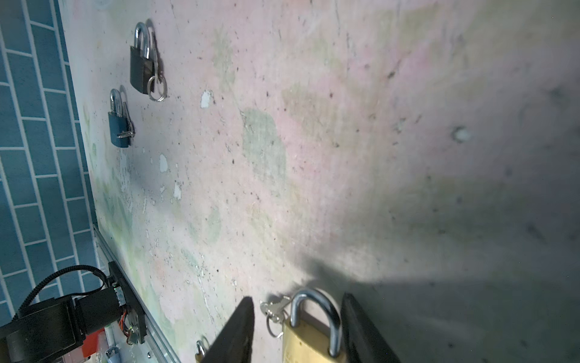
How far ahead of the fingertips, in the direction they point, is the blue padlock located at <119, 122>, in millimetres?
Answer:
Approximately 192 mm.
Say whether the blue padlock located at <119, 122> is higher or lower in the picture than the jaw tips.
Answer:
In the picture, the blue padlock located at <119, 122> appears higher than the jaw tips.
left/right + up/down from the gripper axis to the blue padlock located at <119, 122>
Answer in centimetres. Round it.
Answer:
Move the gripper 21 cm left and 4 cm up.
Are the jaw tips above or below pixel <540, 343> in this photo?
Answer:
In the photo, the jaw tips are above pixel <540, 343>.
